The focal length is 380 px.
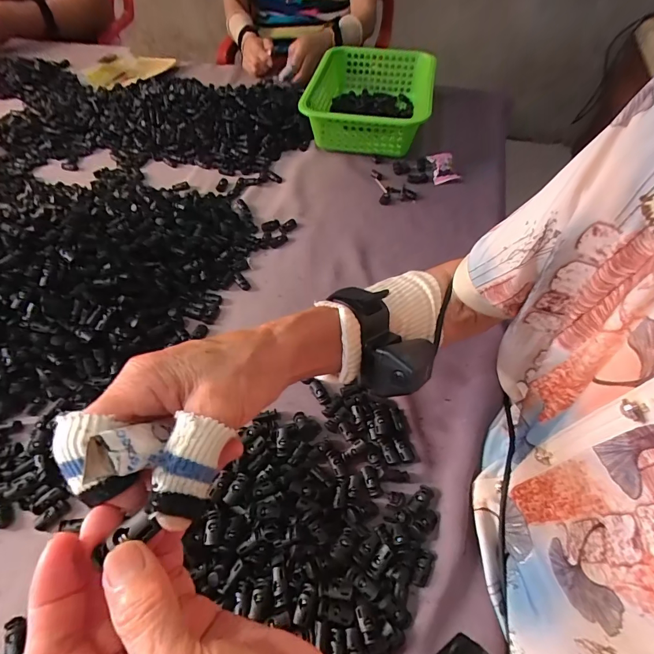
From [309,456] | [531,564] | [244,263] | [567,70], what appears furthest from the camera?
[567,70]

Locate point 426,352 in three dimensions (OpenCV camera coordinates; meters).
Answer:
(0.079, 0.020, 0.304)

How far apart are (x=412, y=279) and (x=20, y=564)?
0.424 metres

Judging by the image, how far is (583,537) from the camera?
9.42 inches

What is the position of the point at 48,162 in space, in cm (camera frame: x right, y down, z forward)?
(-51.0, -30.2, 69.9)

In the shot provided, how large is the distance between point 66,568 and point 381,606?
246 millimetres

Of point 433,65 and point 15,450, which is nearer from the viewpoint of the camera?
point 15,450

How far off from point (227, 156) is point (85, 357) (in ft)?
1.437

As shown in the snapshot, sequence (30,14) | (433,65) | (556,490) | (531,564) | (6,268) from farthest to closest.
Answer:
(30,14)
(433,65)
(6,268)
(531,564)
(556,490)

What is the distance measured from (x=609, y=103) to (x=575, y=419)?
1489 millimetres

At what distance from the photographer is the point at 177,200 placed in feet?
1.867

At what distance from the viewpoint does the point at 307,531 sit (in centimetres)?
32.9

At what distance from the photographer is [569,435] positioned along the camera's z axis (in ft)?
0.815

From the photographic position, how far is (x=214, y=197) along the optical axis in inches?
24.19

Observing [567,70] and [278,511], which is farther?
[567,70]

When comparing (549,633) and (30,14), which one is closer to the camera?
(549,633)

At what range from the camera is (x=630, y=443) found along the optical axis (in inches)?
8.06

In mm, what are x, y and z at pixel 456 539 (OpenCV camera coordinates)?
(113, 185, 332)

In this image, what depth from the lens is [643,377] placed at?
0.647 ft

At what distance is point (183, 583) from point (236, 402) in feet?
0.293

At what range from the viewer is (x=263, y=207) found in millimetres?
617

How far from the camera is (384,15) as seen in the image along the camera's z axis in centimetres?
111.3

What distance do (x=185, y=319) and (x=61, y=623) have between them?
0.375 meters
